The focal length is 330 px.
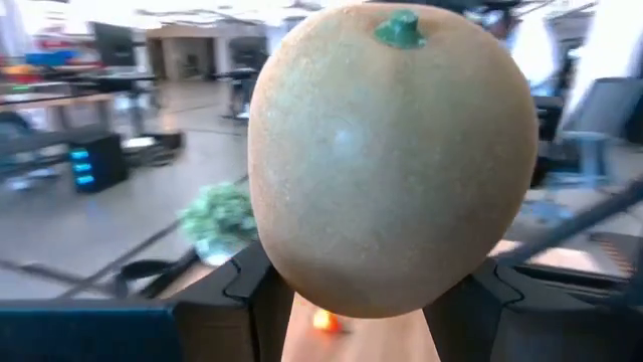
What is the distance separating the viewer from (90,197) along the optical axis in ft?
9.903

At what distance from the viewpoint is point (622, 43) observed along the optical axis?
2837 millimetres

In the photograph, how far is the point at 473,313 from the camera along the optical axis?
0.068 meters

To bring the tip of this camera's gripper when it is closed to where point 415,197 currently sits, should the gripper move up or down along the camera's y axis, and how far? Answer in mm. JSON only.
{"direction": "up", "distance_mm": 16}

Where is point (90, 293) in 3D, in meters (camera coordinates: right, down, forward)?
(-1.303, 0.615, 1.801)

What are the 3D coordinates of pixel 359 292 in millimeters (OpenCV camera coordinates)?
(8, 23, 69)

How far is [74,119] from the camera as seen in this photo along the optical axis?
3.388 metres

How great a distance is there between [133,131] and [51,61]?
1.037 metres

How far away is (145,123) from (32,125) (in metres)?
1.287

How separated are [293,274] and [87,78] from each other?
14.601ft

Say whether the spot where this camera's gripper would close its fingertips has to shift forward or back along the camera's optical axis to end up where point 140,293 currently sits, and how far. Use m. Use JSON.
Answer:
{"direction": "forward", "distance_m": 0.393}

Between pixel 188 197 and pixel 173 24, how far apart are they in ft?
10.095

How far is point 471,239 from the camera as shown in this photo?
0.064 meters

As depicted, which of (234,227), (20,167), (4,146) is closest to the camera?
(234,227)

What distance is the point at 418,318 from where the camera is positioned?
483 mm

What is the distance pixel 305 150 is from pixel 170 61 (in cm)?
560.8

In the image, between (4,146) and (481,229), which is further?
(4,146)

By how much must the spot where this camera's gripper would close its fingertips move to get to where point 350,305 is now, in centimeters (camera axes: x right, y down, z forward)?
(-0.4, 0.8, -3.8)

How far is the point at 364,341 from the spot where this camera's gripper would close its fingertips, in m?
0.391

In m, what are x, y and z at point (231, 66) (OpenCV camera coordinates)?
(-1.518, -1.922, 5.352)

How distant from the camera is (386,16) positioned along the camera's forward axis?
0.198 feet

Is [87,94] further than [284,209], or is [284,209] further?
[87,94]

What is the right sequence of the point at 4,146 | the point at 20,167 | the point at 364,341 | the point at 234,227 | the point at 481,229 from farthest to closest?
the point at 20,167 → the point at 4,146 → the point at 234,227 → the point at 364,341 → the point at 481,229

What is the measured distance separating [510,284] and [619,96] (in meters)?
2.822

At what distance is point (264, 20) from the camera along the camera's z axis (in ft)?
16.626

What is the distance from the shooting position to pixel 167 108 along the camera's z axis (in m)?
4.914

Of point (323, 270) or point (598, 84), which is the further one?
point (598, 84)
